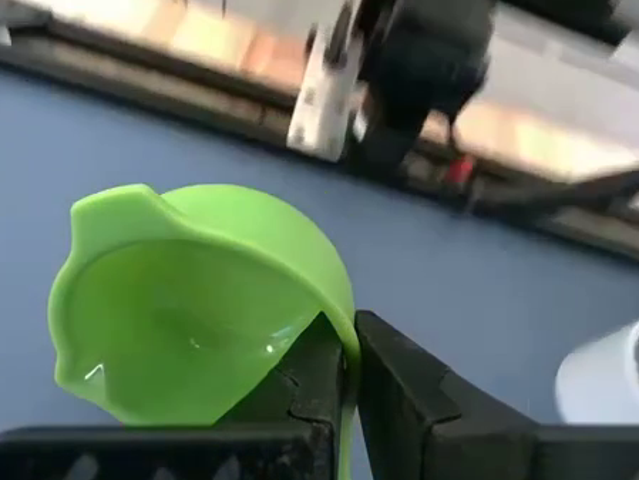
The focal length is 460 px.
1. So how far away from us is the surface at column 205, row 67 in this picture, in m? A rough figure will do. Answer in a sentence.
From the viewpoint of this photo, the surface at column 205, row 67 is 0.44 meters away.
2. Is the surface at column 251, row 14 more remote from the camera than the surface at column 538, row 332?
yes
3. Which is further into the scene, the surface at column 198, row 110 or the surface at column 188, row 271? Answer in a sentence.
Out of the surface at column 198, row 110 and the surface at column 188, row 271, the one further from the camera is the surface at column 198, row 110.
